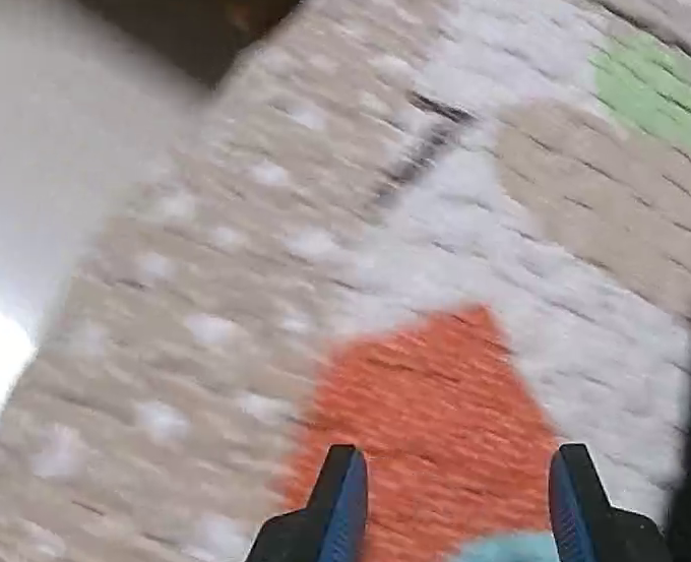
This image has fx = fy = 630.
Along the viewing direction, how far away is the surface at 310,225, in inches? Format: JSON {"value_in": 7.8}
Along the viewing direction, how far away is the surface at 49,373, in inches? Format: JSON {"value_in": 7.1}
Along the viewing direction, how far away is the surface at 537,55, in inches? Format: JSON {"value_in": 10.1}
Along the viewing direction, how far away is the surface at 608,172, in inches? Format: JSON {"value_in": 9.1}
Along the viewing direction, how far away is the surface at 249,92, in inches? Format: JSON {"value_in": 10.0}
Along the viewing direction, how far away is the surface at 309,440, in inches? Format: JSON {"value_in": 6.2}
